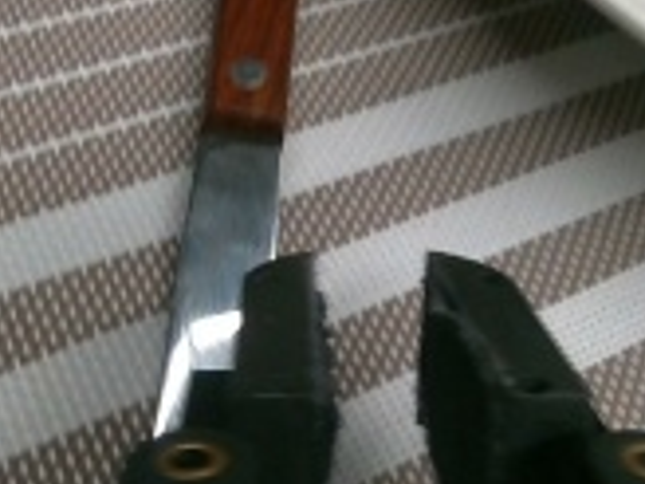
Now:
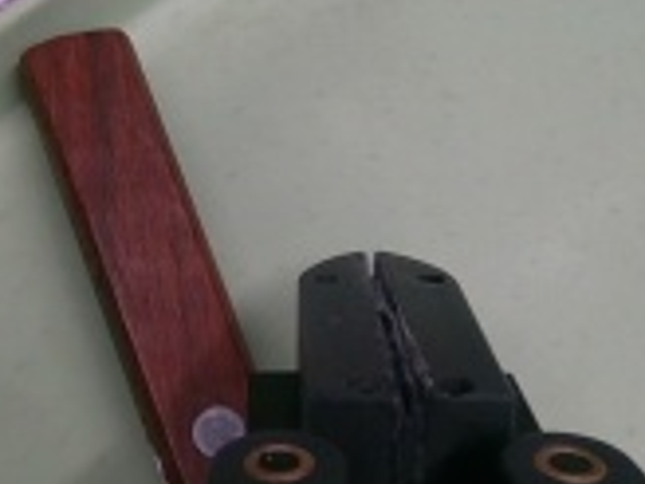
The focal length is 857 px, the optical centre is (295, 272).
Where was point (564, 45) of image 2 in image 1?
out of view
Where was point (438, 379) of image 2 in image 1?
on the gripper
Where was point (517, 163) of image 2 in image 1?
out of view
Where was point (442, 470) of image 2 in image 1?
on the gripper
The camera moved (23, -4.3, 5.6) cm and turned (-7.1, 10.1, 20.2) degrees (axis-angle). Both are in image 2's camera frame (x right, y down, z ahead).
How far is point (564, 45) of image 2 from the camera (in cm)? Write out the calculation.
In image 1: out of view, so can't triangulate
Depth by eye ~ 14.9 cm
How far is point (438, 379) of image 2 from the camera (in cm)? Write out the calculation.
In image 1: it moves with the camera, so can't triangulate
Depth by eye ~ 7.9 cm
